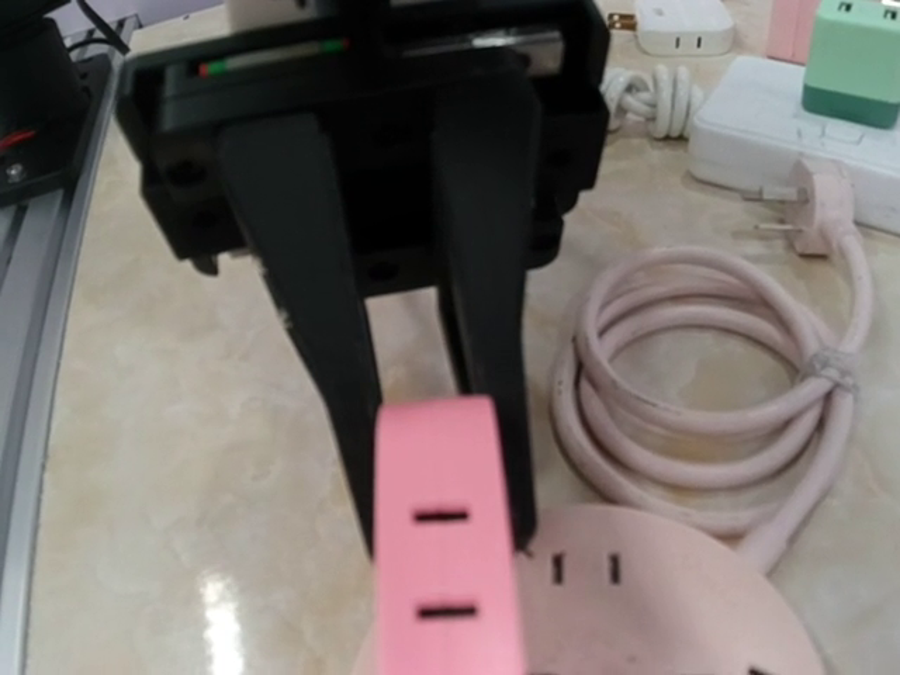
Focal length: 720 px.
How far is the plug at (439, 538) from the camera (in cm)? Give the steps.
Real size ≈ 1.7 cm
Edge pixels: (374, 543), (511, 534)
Size in pixels = √((511 − 374)² + (543 − 534)²) = 137 px
Distance from the camera = focal length × real size ÷ size in pixels = 720 × 1.7 ÷ 137 = 8.9 cm
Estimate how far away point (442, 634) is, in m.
0.076
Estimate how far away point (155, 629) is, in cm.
18.5
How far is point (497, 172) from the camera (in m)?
0.122
